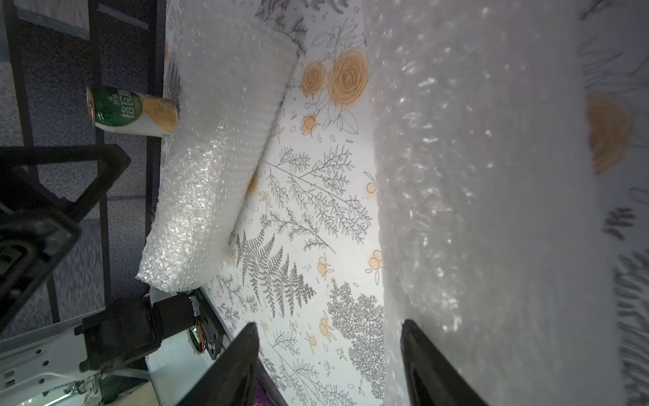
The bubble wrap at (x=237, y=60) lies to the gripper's left.
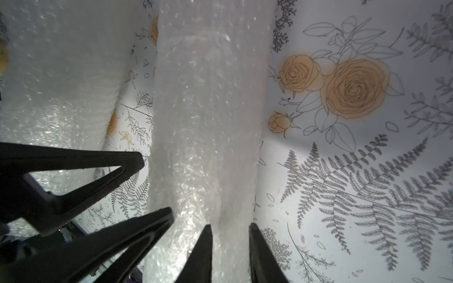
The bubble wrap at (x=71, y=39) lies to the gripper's left.
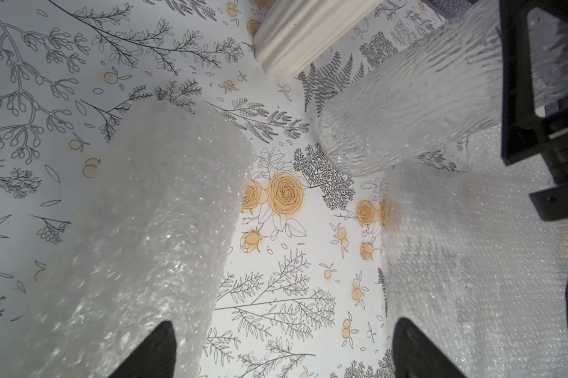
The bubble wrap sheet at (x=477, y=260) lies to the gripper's right.
